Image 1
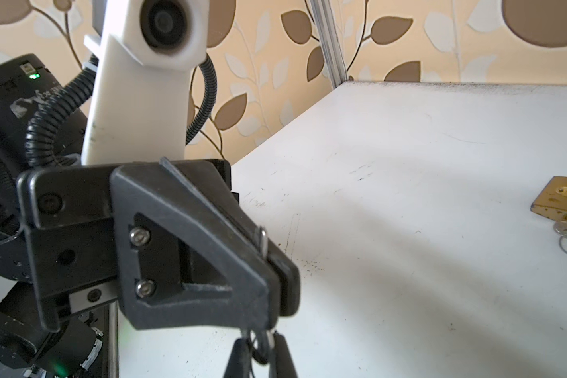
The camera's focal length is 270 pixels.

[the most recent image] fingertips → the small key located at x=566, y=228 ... 0.321m
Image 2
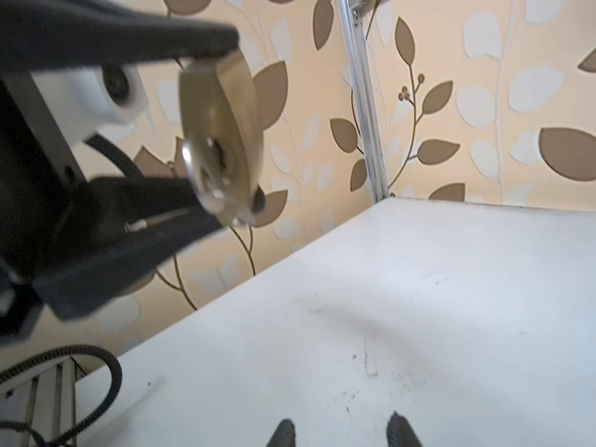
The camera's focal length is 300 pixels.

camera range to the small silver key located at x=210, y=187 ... 0.097m
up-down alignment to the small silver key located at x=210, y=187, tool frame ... up 0.064m
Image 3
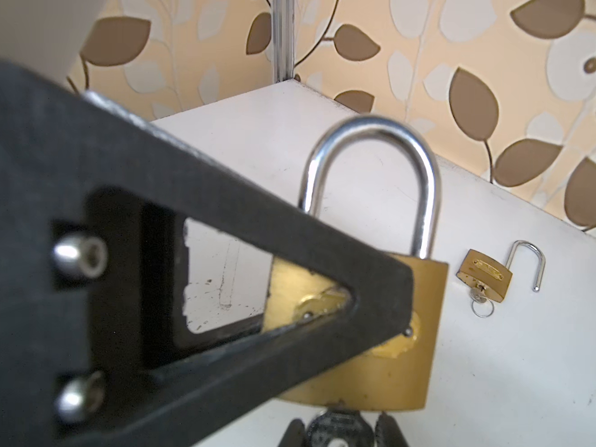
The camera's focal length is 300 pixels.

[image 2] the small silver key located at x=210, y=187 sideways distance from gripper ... left 0.041m
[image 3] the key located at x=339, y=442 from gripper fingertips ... 0.008m
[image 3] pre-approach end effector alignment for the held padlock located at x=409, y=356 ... right 0.019m, then up 0.031m
